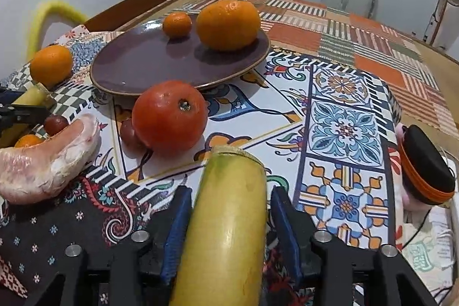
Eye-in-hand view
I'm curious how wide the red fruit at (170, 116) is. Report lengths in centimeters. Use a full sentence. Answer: The width of the red fruit at (170, 116) is 4.7 centimeters.
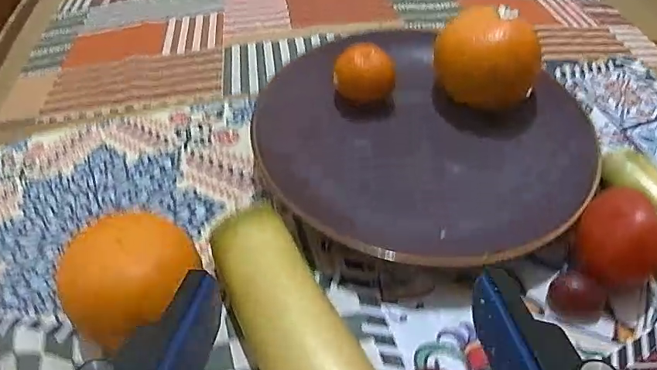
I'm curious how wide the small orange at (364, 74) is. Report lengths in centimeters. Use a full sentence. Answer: The width of the small orange at (364, 74) is 3.7 centimeters.
